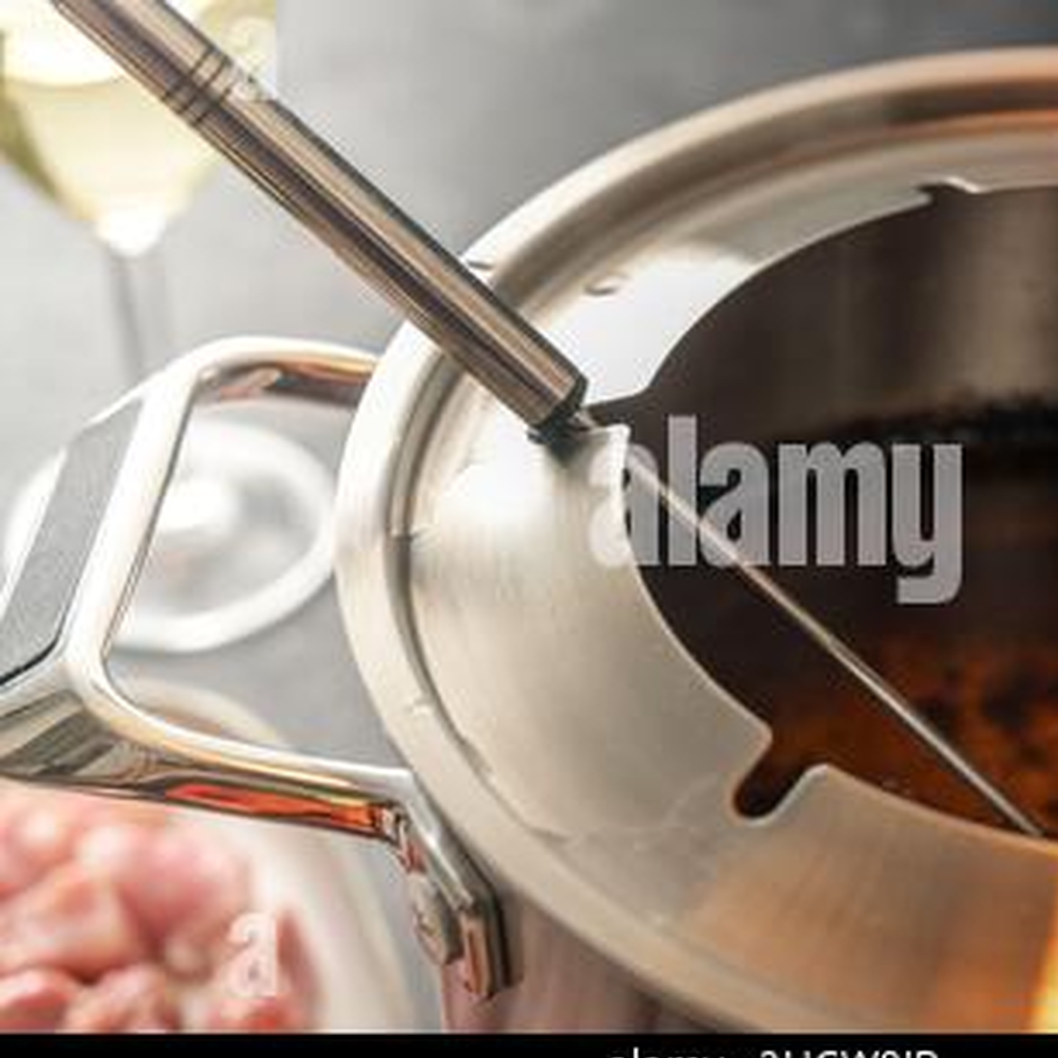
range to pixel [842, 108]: 24.7 inches
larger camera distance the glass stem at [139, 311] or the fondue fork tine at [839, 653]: the glass stem
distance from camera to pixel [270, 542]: 31.6 inches
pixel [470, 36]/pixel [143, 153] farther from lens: pixel [470, 36]
